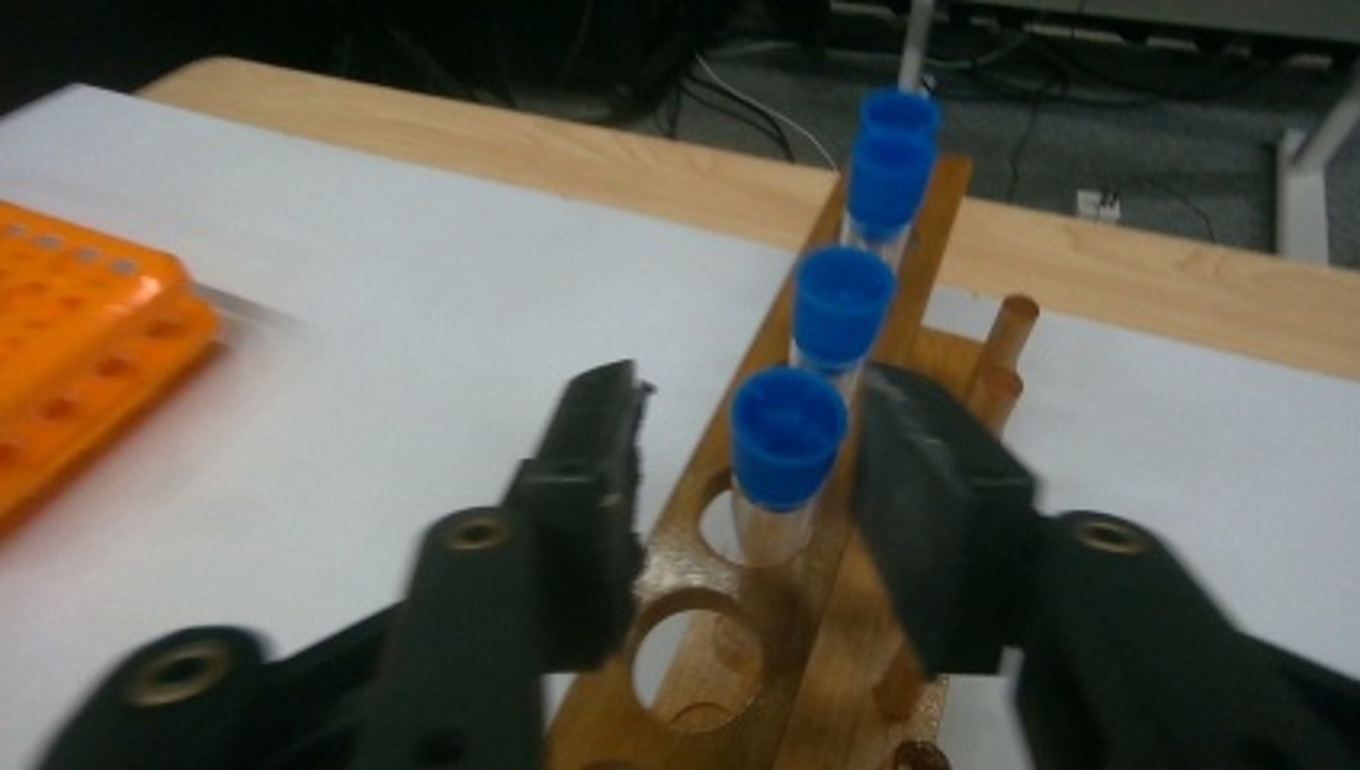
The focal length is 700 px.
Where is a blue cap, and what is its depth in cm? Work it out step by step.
Pixel: (790, 418)
Edge pixels: (789, 370), (789, 508)
Span in the image = 508 - 370 = 138 px
Actual span ≈ 1.8 cm
Depth = focal length · actual span / span in the image = 700 · 1.8 / 138 = 9.1 cm
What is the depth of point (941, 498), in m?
0.073
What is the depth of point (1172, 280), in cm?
31.4
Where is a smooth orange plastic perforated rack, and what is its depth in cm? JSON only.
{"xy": [107, 322], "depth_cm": 24.3}
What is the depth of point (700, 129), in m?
1.590
